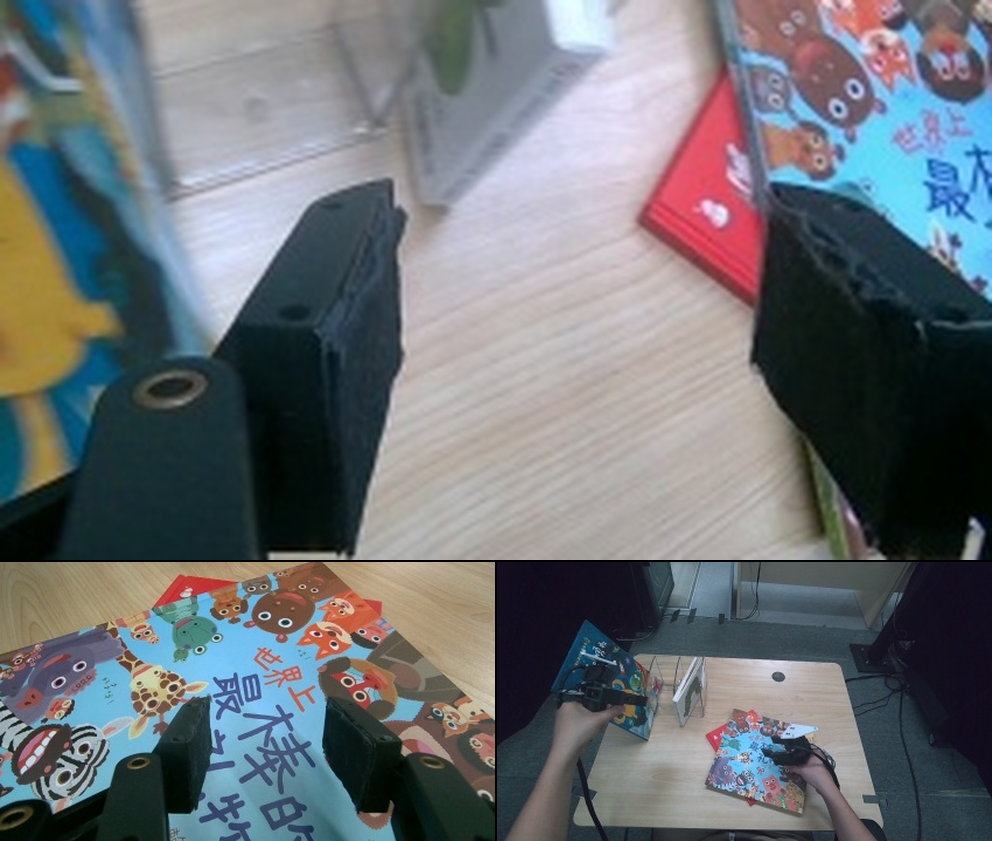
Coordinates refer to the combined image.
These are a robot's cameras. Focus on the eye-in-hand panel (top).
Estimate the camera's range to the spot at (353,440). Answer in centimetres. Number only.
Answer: 8.4
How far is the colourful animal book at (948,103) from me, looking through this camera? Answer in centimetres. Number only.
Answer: 38.9
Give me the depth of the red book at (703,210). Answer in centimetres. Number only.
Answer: 34.4
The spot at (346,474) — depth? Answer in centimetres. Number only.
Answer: 8.1
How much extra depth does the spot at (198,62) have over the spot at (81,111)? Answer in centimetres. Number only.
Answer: 5.1
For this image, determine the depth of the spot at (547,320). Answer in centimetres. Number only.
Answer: 32.4
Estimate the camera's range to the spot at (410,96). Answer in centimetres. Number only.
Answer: 30.6
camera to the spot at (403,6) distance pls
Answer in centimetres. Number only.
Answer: 30.0
